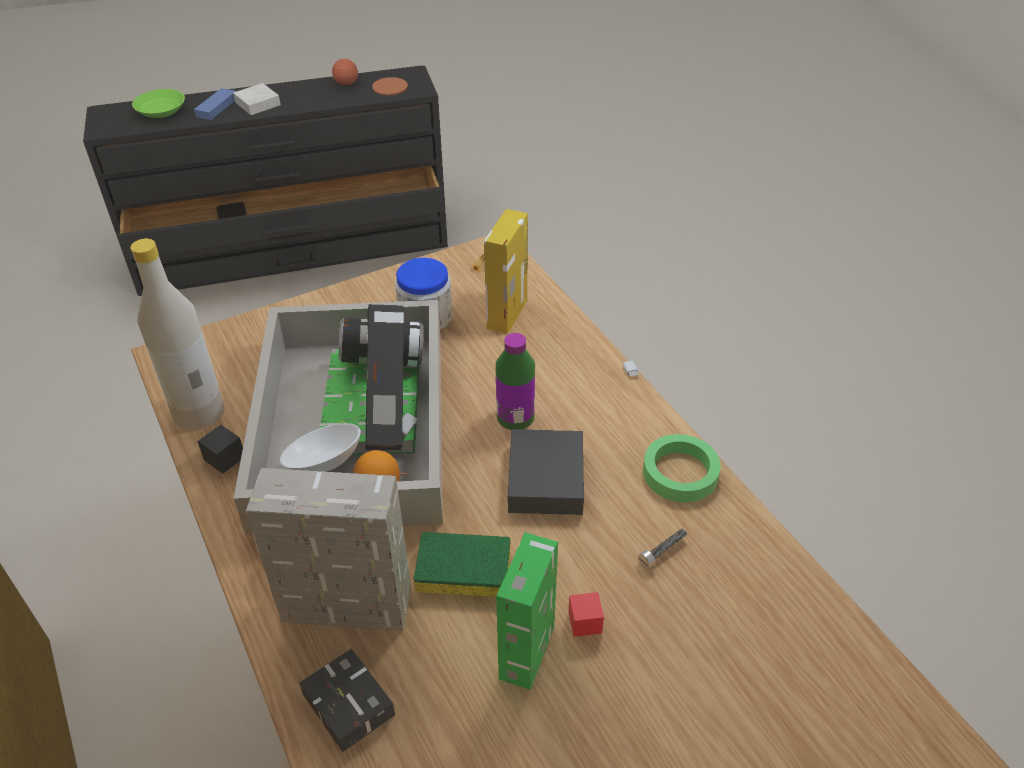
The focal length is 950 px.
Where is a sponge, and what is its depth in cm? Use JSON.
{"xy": [461, 564], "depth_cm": 118.6}
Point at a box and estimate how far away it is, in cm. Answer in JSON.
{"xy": [506, 270], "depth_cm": 145.2}
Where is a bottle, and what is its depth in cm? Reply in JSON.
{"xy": [515, 384], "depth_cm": 132.4}
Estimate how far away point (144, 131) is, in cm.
232.0
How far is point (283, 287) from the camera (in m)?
2.64
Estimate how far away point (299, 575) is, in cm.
108.6
